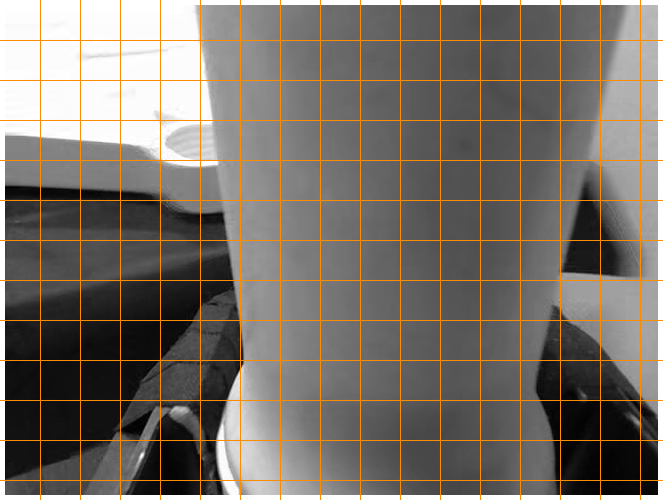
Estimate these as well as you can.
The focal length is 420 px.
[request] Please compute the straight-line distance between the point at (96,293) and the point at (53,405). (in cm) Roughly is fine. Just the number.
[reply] 6
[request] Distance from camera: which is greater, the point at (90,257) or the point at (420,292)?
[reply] point at (90,257)
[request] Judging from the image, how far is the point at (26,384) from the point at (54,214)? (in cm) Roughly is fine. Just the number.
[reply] 11
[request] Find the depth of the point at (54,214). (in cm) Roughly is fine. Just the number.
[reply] 27
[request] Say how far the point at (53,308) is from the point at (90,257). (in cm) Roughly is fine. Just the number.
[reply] 4
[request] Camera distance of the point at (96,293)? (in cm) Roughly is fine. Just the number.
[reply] 23
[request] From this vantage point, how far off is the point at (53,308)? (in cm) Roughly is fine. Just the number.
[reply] 22
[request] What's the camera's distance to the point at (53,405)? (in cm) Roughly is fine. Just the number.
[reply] 22
